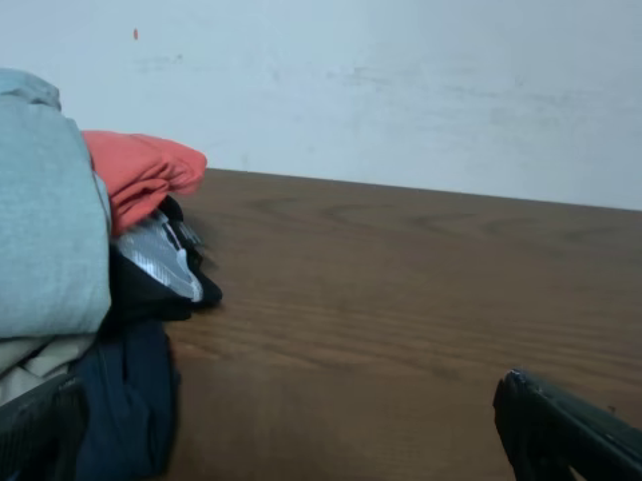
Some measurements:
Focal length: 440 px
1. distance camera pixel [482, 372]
33.9 centimetres from the camera.
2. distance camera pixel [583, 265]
49.9 centimetres from the camera.
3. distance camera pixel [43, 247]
21.4 centimetres from the camera.
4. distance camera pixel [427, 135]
58.0 centimetres from the camera.
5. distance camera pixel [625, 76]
55.2 centimetres from the camera.
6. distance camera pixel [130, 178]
30.1 centimetres from the camera.
